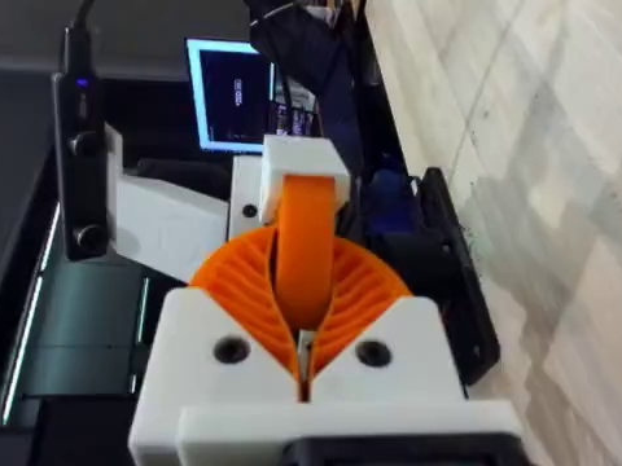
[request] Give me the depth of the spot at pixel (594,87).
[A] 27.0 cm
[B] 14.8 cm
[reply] [A]
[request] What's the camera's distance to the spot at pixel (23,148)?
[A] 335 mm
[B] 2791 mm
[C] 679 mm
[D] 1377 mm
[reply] [B]
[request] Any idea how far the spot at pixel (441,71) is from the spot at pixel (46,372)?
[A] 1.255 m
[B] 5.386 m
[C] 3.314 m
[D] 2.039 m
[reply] [C]
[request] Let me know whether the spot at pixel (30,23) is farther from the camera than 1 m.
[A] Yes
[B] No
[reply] [A]
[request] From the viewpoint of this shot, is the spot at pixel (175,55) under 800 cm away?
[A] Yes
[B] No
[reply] [A]
